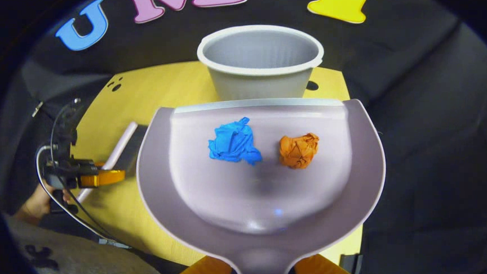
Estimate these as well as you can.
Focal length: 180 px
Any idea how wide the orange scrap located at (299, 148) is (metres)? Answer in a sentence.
For the orange scrap located at (299, 148), the width is 0.036 m.
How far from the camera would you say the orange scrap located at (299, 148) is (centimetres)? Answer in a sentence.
In camera coordinates, the orange scrap located at (299, 148) has a depth of 16.3 cm.
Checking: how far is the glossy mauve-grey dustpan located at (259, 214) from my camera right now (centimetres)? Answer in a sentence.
The camera is separated from the glossy mauve-grey dustpan located at (259, 214) by 15.6 cm.
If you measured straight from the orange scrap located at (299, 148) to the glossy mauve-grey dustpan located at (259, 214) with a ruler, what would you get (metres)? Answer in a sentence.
A string stretched from the orange scrap located at (299, 148) to the glossy mauve-grey dustpan located at (259, 214) would measure 0.077 m.
